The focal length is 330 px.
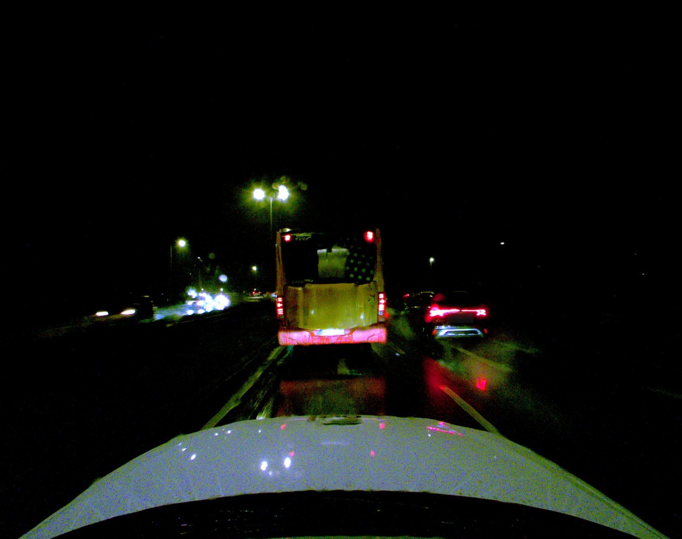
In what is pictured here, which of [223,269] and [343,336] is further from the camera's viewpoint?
[223,269]

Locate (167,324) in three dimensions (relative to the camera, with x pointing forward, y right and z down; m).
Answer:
(7.55, -4.10, 1.29)

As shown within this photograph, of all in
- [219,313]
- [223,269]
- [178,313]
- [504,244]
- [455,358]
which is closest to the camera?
[455,358]

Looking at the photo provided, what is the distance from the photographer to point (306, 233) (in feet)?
24.1

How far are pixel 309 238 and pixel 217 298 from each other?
152 feet

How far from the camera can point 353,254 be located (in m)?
7.32

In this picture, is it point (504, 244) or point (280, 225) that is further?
point (504, 244)

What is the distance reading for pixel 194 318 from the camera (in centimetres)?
963

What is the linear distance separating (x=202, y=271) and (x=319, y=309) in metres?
52.5

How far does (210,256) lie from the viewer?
62286mm

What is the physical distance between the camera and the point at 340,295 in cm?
726

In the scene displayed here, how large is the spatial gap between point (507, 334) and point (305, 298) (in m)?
4.01

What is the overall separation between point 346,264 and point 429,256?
4.97m

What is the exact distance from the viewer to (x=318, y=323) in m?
7.16

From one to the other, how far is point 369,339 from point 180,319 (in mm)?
5405

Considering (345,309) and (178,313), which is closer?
(345,309)

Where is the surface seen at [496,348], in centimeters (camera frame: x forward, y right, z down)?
(493, 233, 117)

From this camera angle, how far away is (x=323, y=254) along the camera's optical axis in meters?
7.31

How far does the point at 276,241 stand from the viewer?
23.9 feet

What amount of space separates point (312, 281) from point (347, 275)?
784 mm

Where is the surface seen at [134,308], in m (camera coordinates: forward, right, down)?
(18.52, -11.99, 2.23)

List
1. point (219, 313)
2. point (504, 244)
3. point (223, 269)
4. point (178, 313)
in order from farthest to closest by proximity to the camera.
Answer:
point (223, 269) → point (504, 244) → point (219, 313) → point (178, 313)

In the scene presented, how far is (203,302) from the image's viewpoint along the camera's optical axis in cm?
3721
